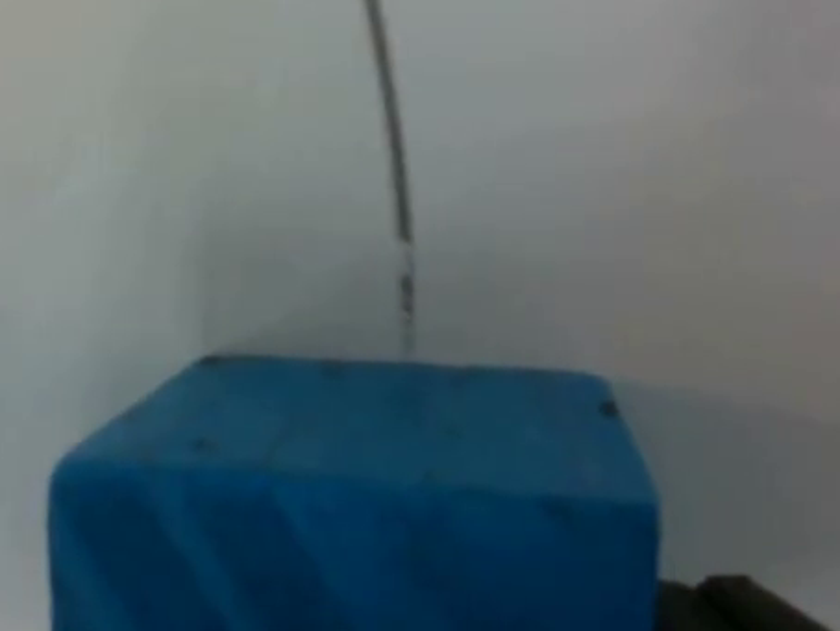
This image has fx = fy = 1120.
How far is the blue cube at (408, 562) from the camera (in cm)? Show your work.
Physical size ≈ 5.2 cm
Endpoints: (49, 562), (655, 562)
Apparent size = 655 - 49 = 606 px
Distance = focal length · physical size / apparent size = 1120 · 5.2 / 606 = 9.6 cm
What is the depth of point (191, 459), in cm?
10.1
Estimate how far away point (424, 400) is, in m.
0.124
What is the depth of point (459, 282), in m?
0.139
